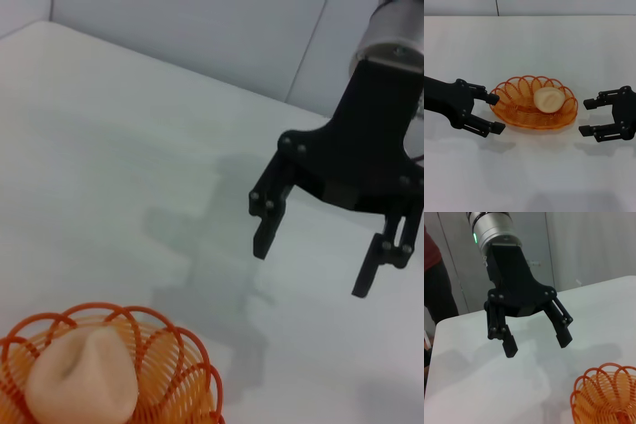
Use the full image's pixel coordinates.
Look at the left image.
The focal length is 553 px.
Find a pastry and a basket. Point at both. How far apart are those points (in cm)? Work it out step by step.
Pastry: at (82, 383), depth ≈ 28.1 cm
Basket: at (189, 387), depth ≈ 32.4 cm
Offset in the image plane ≈ 5.7 cm
Depth offset = 32.4 − 28.1 = 4.3 cm
Distance = √(offset in the image plane² + depth offset²) = √(5.7² + 4.3²) = 7.1 cm
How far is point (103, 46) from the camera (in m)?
0.83
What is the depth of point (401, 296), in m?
0.51
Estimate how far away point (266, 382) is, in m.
0.39
